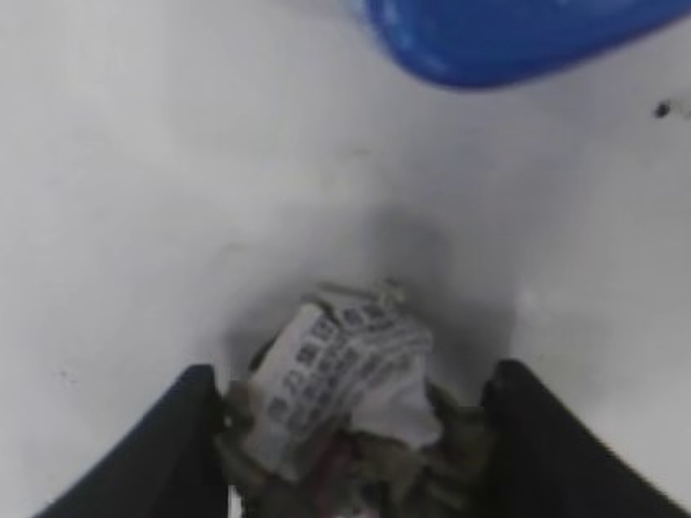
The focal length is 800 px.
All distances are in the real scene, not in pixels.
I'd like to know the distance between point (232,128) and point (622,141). 52 mm
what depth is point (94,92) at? 106 mm
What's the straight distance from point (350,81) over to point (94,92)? 34 mm
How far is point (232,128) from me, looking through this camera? 108 mm
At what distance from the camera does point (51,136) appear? 110 mm
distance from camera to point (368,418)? 104 mm
